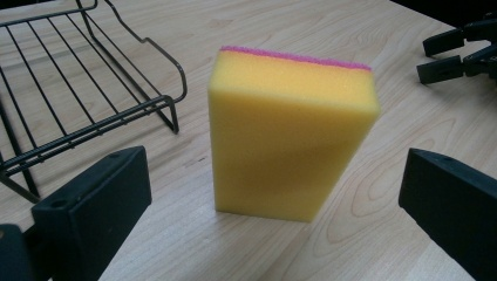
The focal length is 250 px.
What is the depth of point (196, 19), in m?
0.35
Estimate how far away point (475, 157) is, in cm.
23.3
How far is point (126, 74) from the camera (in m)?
0.26
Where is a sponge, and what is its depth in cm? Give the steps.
Pixel: (287, 131)
Endpoints: (210, 126), (358, 147)
Span in pixels = sqrt((358 - 210)^2 + (147 - 126)^2) = 149 px
Actual span ≈ 6.7 cm
Distance from the camera = focal length * actual span / span in pixels = 250 * 6.7 / 149 = 11.2 cm
